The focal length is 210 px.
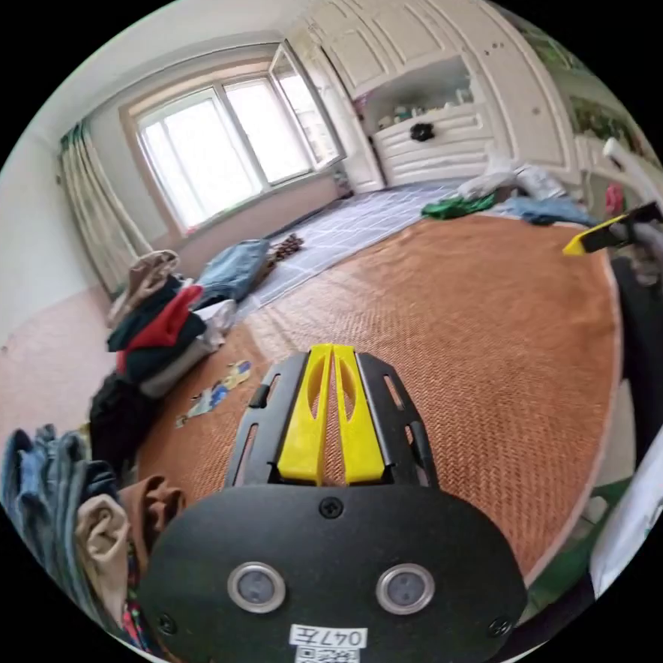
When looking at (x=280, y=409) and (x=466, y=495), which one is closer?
(x=280, y=409)

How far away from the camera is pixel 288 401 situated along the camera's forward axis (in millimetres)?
83

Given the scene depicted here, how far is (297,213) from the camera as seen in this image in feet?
8.242

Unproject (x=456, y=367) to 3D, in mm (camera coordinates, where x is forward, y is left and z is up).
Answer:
(247, -164, -45)

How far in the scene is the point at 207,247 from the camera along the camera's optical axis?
211.0cm

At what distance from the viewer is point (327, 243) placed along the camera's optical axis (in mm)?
1157

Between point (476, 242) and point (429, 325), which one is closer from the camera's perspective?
point (429, 325)

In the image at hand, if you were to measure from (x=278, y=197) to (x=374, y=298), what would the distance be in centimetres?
256.5

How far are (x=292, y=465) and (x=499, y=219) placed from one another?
42.70 inches

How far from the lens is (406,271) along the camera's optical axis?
0.535 m

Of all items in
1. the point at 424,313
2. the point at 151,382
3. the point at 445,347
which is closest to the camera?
the point at 445,347

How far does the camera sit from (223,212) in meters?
2.121

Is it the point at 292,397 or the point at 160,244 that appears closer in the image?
the point at 292,397

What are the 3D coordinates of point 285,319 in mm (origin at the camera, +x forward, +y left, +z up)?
(570, 126, 35)

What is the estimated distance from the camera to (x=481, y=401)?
0.196 meters

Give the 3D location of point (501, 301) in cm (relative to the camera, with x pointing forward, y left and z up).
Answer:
(30.9, -30.8, 5.9)

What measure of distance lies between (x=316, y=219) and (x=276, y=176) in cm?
109.9

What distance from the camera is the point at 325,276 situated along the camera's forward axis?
0.723 metres

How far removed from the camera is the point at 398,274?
537mm

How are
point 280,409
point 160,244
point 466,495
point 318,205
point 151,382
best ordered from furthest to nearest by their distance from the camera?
point 318,205 > point 160,244 > point 151,382 > point 466,495 > point 280,409

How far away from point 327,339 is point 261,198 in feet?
8.531

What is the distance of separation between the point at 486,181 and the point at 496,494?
1523 millimetres

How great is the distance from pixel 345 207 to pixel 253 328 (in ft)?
7.364
